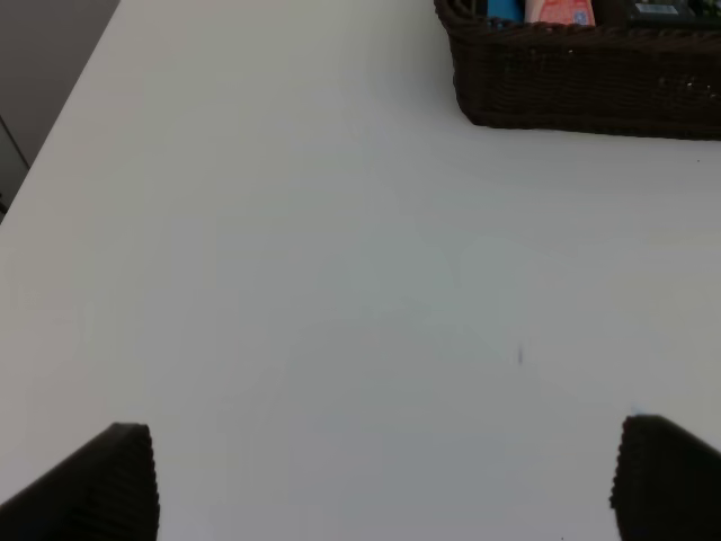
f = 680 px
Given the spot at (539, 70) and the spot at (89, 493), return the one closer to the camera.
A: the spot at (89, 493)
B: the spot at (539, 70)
A

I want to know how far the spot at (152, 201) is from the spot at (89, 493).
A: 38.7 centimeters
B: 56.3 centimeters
A

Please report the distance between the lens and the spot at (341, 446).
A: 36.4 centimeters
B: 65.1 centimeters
A

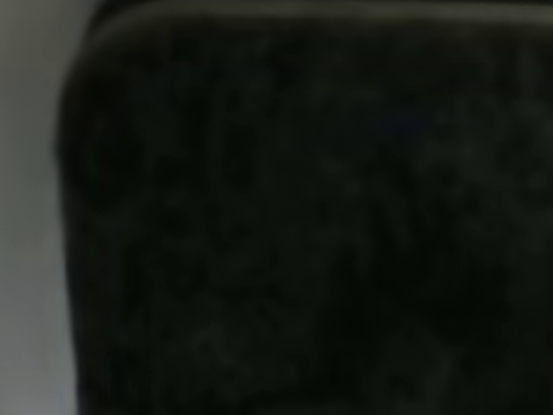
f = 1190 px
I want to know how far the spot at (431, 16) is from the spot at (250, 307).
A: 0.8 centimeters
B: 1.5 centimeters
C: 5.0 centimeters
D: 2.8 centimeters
D

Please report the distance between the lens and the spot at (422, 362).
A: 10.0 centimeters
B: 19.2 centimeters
A

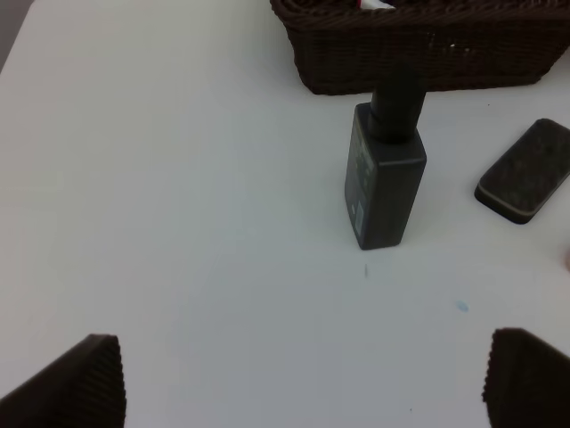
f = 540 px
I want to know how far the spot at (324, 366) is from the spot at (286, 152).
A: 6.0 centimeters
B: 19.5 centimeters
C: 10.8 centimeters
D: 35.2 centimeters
B

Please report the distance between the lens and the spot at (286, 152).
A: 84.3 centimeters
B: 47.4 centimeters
B

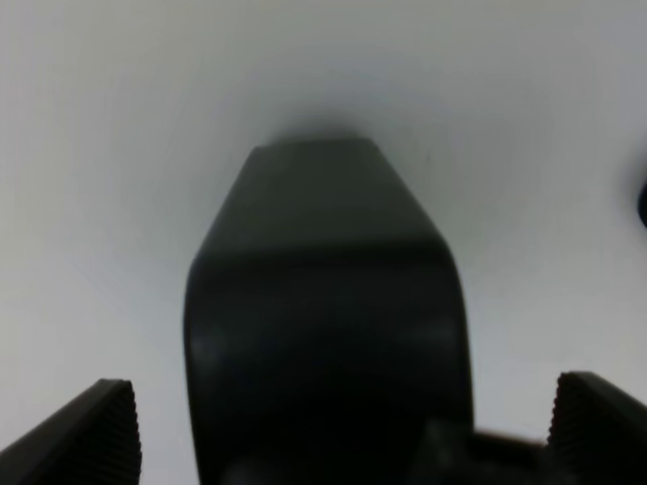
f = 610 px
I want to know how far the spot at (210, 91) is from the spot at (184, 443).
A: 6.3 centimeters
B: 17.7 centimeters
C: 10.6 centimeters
C

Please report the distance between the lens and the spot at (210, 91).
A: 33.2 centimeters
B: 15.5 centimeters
B

